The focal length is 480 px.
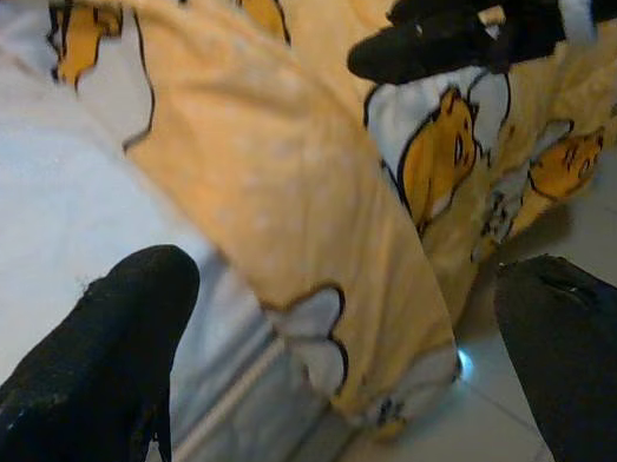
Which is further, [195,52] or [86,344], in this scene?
[195,52]

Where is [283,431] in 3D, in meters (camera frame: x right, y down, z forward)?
(-0.025, 0.202, 0.483)

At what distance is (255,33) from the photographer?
34.7 centimetres

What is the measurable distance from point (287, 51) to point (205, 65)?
59mm

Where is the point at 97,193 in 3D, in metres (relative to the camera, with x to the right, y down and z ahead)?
(-0.164, -0.028, 0.376)

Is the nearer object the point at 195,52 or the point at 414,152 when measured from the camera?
the point at 195,52

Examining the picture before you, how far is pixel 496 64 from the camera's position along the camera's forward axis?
0.234m

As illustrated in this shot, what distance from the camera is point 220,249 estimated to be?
33.5 centimetres

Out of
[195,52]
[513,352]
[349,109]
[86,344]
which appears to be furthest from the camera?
[349,109]

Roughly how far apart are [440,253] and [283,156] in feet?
0.847

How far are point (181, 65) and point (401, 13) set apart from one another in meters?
0.176

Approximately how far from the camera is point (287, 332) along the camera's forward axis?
369 mm

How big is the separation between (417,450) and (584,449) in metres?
0.845

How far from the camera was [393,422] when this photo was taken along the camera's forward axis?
0.603 meters

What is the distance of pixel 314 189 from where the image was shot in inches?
13.66

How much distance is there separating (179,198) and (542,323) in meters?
0.298

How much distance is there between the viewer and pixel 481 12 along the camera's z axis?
0.229 metres

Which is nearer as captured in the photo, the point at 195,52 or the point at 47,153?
the point at 195,52

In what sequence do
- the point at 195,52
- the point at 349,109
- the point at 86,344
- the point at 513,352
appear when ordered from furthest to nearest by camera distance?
1. the point at 349,109
2. the point at 195,52
3. the point at 513,352
4. the point at 86,344

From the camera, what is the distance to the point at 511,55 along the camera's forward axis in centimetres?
23.3

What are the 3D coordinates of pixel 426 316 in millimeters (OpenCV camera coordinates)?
(112, 82, 462)

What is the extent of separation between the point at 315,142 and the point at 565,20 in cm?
17.4

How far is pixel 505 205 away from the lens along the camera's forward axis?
70.1cm
